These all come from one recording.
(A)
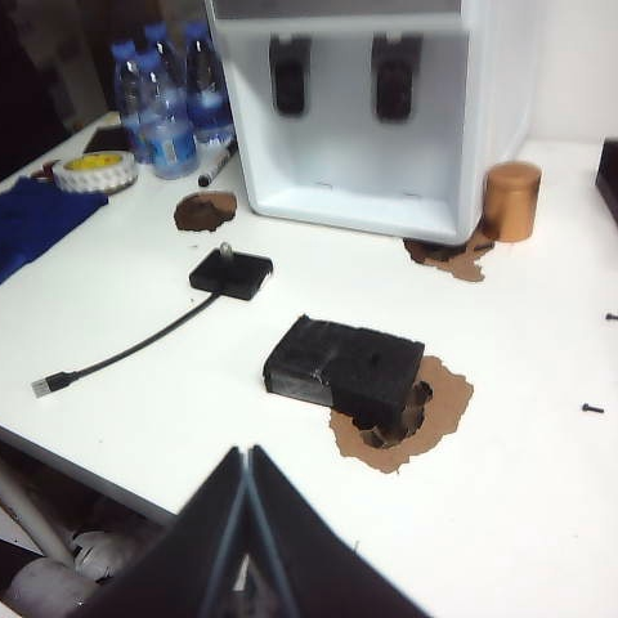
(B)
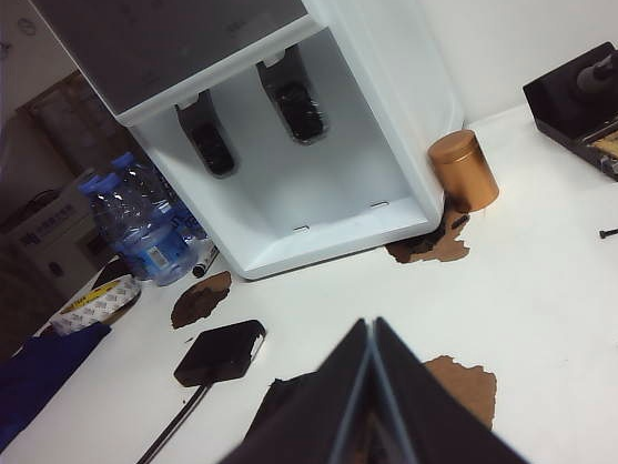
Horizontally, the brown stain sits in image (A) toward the right.
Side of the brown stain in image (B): left.
